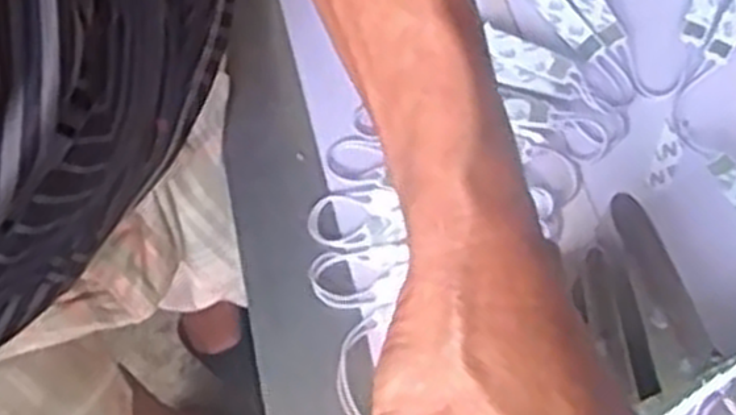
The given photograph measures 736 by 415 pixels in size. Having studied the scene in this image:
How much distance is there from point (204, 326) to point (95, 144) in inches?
31.94

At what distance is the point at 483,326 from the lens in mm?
289

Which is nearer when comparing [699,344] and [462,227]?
[462,227]

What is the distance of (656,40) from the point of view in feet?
1.615

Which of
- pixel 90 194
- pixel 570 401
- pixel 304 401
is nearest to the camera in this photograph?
pixel 570 401

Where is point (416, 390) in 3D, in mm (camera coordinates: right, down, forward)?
(14, 52, 300)

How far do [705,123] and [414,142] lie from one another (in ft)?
0.764

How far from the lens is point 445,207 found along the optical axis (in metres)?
0.296

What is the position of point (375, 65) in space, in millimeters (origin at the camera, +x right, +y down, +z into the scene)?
(2, -42, 308)

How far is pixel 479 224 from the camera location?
0.293 meters

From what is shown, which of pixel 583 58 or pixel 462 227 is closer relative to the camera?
pixel 462 227

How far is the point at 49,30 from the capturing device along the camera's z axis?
299 mm

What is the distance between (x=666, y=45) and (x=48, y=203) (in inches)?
11.66

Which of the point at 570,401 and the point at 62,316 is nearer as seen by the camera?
the point at 570,401

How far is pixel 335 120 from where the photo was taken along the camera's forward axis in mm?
503

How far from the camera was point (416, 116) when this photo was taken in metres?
0.300

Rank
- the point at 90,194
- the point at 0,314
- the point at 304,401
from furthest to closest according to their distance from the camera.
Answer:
the point at 304,401
the point at 0,314
the point at 90,194

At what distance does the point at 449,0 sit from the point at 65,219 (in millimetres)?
153

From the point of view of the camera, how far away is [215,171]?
20.35 inches

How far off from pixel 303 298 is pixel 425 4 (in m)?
0.222

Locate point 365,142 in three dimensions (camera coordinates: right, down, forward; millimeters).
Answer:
(-1, -31, 497)

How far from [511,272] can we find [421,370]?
38mm

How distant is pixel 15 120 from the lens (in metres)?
0.301
